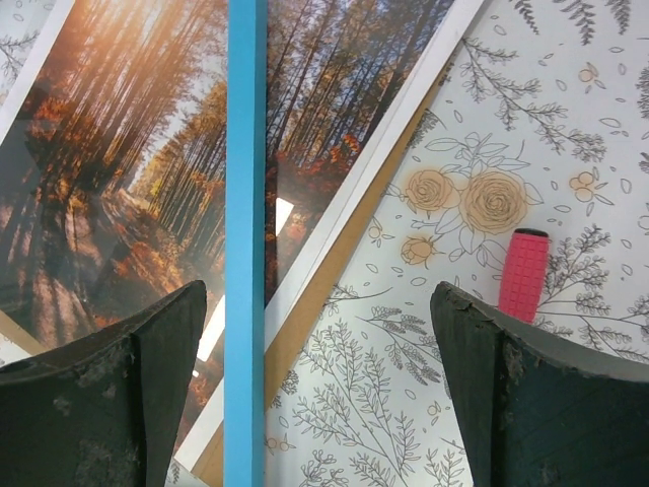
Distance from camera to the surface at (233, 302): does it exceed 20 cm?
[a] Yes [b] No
[a]
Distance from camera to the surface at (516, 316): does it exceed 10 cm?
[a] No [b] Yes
[b]
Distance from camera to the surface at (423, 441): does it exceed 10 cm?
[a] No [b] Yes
[b]
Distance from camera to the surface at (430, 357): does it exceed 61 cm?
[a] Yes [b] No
[b]
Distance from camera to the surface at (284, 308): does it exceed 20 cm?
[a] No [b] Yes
[b]
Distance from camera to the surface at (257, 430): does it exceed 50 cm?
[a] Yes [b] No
[b]
